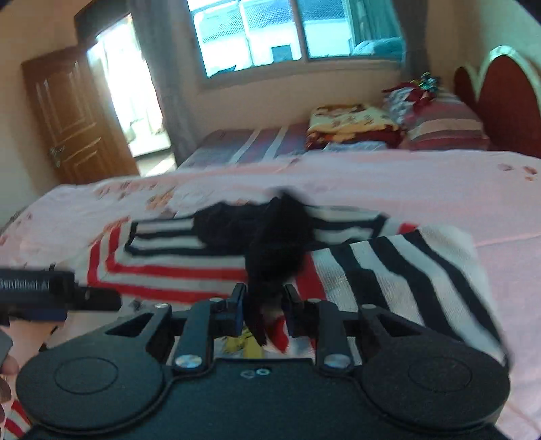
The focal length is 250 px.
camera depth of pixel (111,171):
221.0 centimeters.
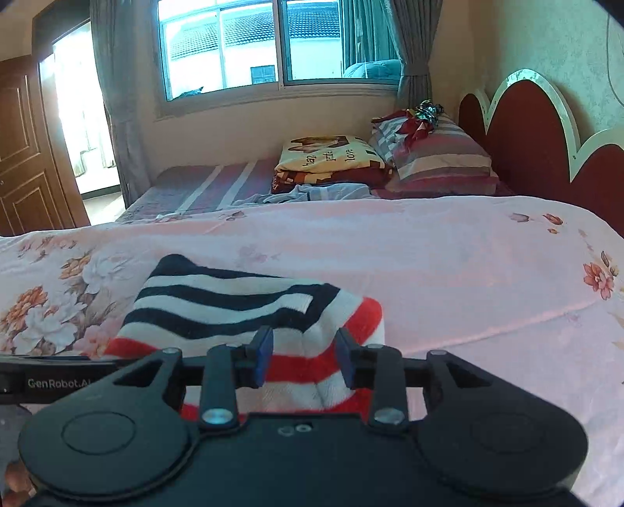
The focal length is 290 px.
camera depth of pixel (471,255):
30.4 centimeters.
